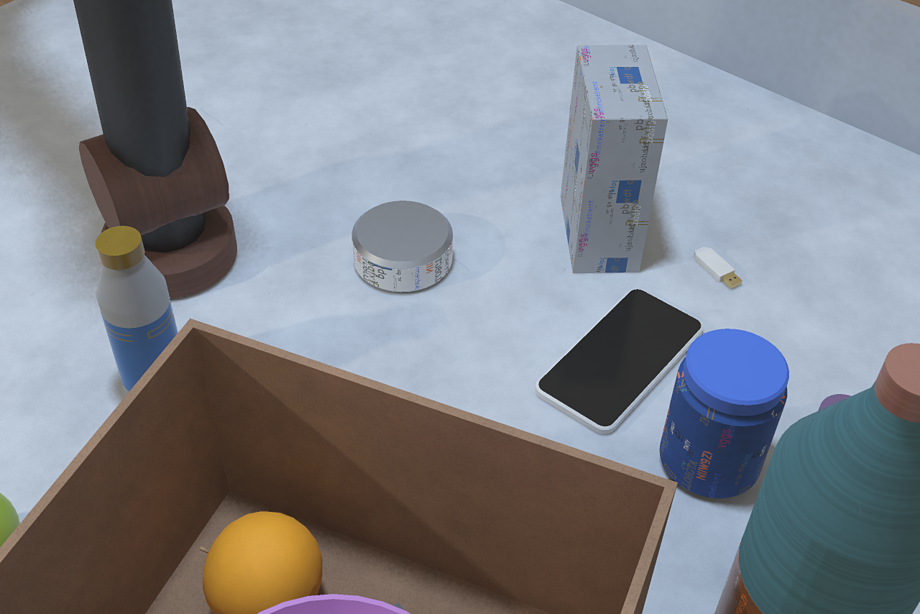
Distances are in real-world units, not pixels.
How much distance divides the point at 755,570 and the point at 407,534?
25.1 cm

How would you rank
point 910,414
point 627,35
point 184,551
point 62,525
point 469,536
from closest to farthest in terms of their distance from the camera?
point 910,414 < point 62,525 < point 469,536 < point 184,551 < point 627,35

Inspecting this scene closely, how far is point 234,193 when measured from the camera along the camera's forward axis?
3.303 feet

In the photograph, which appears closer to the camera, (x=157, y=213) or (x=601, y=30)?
(x=157, y=213)

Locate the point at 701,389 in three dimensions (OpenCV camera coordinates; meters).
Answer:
(0.157, 0.053, 0.716)

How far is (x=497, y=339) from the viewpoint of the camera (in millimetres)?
885

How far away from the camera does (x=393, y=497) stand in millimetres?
693

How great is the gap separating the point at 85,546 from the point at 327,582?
172 mm

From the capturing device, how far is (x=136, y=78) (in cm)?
76.7

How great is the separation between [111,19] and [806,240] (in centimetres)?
60.7

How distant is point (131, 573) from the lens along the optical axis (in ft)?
2.21

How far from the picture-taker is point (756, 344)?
0.74m

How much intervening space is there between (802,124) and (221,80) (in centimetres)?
59.1

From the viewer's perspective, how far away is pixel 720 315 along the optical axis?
2.985ft

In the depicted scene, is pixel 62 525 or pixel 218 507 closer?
pixel 62 525

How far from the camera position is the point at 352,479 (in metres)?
0.70

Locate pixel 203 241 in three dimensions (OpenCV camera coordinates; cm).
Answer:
(-21.1, -5.4, 90.8)

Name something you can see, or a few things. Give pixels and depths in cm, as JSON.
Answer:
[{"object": "jar", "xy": [724, 413], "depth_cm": 71.8}, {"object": "phone", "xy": [619, 361], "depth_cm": 86.0}]
